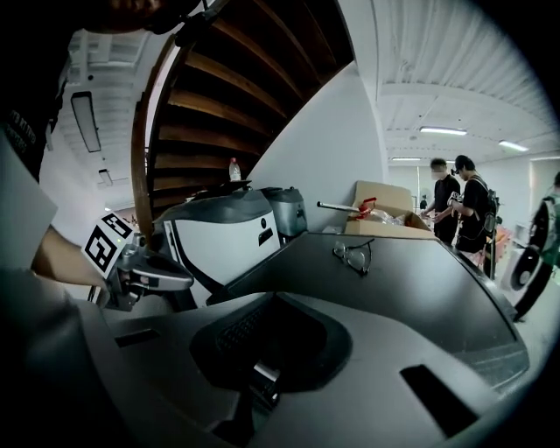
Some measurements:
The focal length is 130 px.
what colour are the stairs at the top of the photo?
brown
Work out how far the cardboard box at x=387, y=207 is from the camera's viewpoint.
Somewhere near 101.3 cm.
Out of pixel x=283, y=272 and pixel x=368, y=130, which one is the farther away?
I'd go with pixel x=368, y=130.
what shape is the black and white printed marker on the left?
square
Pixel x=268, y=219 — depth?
69.3 cm.
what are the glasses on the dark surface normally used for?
helping someone see better
